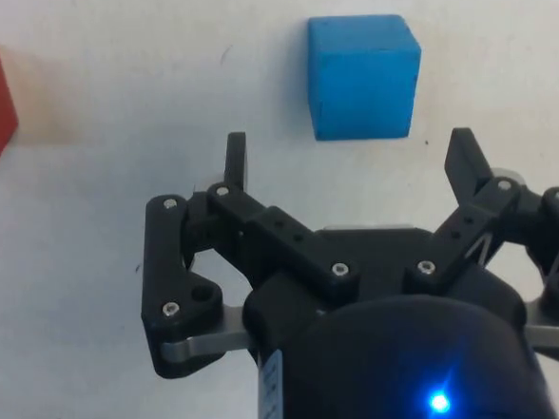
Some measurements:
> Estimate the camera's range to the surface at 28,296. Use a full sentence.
In camera coordinates, the surface at 28,296 has a depth of 17.0 inches.
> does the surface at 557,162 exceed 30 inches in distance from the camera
No.
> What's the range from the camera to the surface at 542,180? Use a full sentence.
The distance between the lens and the surface at 542,180 is 15.4 inches.
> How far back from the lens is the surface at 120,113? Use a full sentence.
The camera is separated from the surface at 120,113 by 13.6 inches.
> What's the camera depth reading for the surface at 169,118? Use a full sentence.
The photo places the surface at 169,118 at a depth of 13.7 inches.
